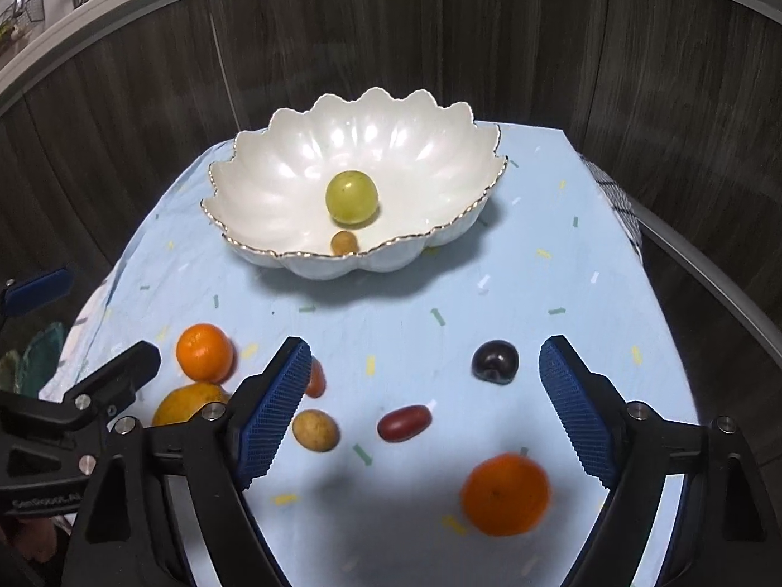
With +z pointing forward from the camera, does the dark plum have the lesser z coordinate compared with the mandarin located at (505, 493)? no
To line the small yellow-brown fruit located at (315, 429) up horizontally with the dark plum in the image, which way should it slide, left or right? right
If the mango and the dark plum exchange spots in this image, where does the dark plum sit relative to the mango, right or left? left
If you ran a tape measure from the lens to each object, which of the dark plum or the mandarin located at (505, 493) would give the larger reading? the dark plum
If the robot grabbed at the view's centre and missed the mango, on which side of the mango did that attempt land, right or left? right
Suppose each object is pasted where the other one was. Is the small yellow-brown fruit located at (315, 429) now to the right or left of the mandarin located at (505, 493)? right
